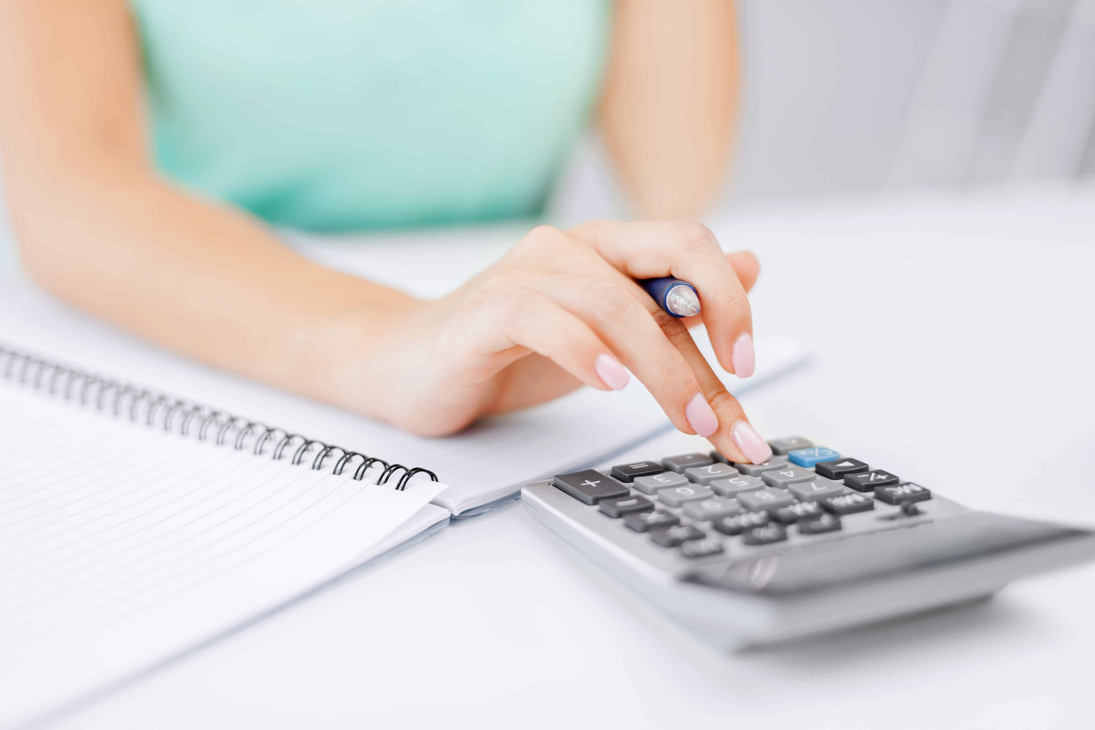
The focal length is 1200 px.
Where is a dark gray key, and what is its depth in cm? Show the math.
Position in the image: (589, 486)
Opposite edges: (552, 480), (627, 491)
Size in the image = √((627 − 552)² + (491 − 480)²) = 76 px
Actual size ≈ 2.0 cm
Depth = focal length × actual size ÷ size in the image = 1200 × 2.0 ÷ 76 = 31.6 cm
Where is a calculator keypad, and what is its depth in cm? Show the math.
Position in the image: (744, 499)
Opposite edges: (560, 489), (931, 493)
Size in the image = √((931 − 560)² + (493 − 489)²) = 371 px
Actual size ≈ 9.2 cm
Depth = focal length × actual size ÷ size in the image = 1200 × 9.2 ÷ 371 = 29.8 cm
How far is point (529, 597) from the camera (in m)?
0.28
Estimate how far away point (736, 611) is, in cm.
24.4
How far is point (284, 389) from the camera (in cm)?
41.0
